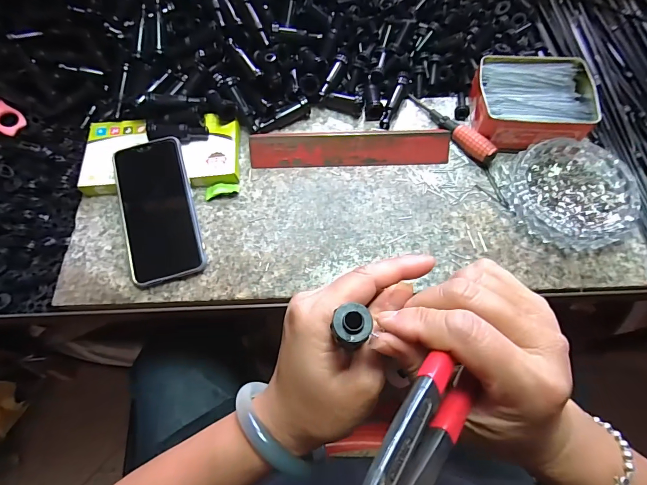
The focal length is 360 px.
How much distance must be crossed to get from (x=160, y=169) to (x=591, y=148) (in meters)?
0.480

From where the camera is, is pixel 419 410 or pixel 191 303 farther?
pixel 191 303

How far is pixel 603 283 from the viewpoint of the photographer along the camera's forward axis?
35.7cm

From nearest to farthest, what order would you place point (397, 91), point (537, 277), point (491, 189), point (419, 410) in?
point (419, 410) → point (537, 277) → point (491, 189) → point (397, 91)

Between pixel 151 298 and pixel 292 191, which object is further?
pixel 292 191

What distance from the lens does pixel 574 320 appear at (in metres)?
1.007

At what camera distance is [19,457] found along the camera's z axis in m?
1.007

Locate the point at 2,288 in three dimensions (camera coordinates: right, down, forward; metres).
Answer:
(-0.344, 0.049, 0.381)

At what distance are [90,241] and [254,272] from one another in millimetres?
191

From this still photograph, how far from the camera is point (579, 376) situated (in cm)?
106.2

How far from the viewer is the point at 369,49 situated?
0.472m

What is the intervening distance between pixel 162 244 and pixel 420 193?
28.8 cm

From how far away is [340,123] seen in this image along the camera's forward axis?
0.455 metres

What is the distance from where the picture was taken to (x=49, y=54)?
1.504ft

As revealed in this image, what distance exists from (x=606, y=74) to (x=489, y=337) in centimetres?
48.7

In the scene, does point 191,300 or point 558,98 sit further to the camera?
point 558,98

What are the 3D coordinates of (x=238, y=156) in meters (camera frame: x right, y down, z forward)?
(-0.104, -0.104, 0.433)

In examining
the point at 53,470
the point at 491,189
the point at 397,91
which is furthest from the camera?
the point at 53,470

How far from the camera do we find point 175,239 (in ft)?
1.217

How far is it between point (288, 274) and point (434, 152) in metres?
0.224

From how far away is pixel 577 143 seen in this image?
0.399 meters

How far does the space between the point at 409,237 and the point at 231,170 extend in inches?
8.33

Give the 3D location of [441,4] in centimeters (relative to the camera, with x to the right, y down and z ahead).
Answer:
(15.8, -32.0, 47.8)
